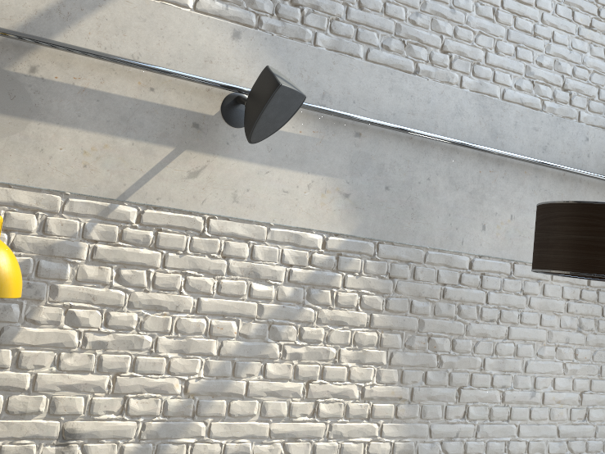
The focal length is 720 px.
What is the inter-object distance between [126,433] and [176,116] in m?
1.18

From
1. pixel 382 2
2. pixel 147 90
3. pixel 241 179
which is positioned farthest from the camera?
pixel 382 2

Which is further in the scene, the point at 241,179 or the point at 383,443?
the point at 383,443

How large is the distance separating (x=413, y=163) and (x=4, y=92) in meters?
1.75

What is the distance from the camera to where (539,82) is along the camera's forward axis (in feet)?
12.1

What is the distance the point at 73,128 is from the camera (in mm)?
2595

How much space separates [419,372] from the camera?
334 centimetres

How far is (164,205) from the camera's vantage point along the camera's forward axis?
276cm

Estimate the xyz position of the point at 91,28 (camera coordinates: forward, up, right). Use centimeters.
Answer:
(262, 73, -78)

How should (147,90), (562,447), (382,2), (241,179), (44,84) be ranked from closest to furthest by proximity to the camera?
(44,84), (147,90), (241,179), (382,2), (562,447)

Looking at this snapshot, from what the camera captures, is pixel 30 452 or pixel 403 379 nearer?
pixel 30 452

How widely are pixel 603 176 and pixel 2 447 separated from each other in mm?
3102

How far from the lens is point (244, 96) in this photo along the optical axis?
2906 mm

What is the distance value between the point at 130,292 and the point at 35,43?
0.95m

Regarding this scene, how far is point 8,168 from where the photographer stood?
2.50 metres

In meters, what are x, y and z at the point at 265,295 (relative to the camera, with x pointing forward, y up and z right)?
(2.97, -0.27, -0.15)

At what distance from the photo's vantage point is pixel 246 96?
2.91 meters

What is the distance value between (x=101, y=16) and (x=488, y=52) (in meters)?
1.90

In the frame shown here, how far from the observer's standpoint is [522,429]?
3.64m

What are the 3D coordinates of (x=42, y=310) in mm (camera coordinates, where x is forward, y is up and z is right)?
(2562, -287, -903)

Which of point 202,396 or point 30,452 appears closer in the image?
point 30,452

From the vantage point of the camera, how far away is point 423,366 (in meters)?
3.35

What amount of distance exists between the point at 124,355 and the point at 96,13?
1.26 meters
